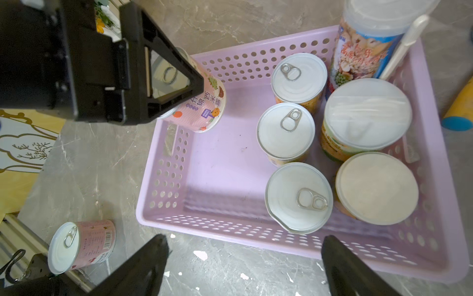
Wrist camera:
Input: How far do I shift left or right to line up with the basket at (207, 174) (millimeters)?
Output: left 63
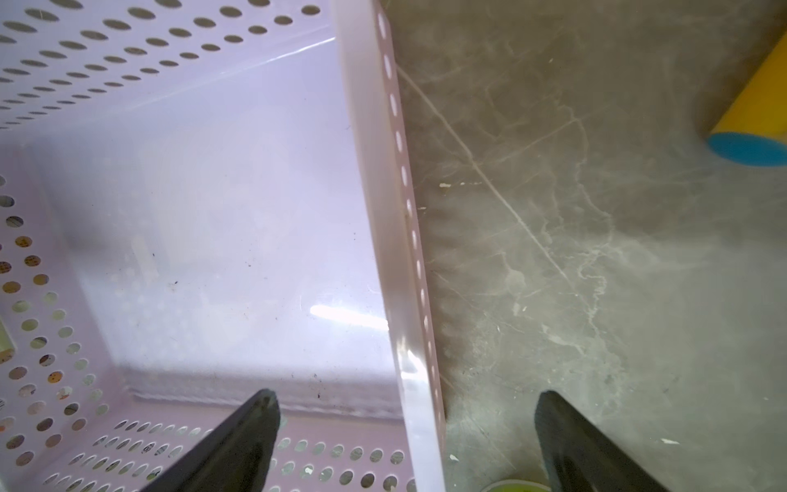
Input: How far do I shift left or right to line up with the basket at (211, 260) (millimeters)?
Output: left 145
